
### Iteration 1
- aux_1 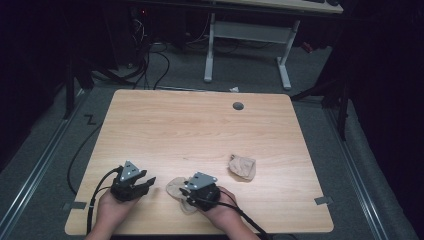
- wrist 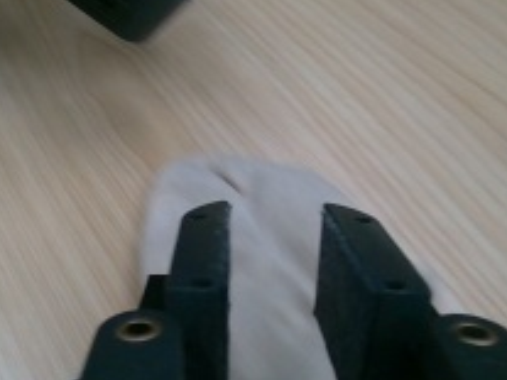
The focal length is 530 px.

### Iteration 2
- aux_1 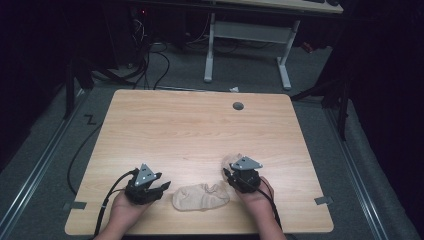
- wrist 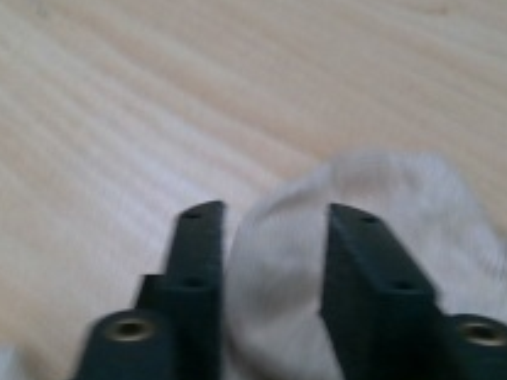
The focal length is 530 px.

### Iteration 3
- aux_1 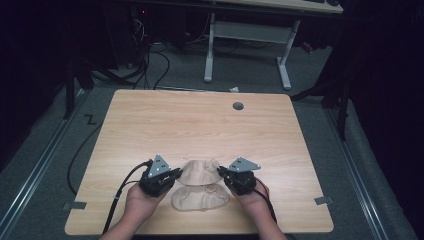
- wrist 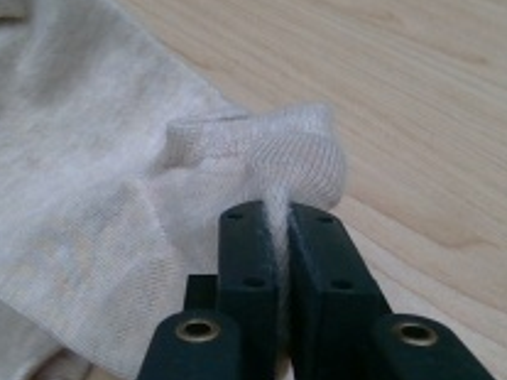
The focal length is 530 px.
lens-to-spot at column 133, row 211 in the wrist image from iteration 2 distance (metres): 0.157
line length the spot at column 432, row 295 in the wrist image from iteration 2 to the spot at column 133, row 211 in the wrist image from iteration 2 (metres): 0.103
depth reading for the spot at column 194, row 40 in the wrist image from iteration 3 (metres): 0.249
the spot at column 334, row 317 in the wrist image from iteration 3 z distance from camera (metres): 0.073
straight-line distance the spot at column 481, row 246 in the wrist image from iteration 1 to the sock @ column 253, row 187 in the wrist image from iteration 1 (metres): 0.077
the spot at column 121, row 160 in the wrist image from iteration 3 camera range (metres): 0.132
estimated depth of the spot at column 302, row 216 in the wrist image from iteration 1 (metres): 0.175
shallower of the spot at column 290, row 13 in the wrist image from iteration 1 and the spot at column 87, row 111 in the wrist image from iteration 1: spot at column 87, row 111 in the wrist image from iteration 1
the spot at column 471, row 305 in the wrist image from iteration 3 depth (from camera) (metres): 0.166
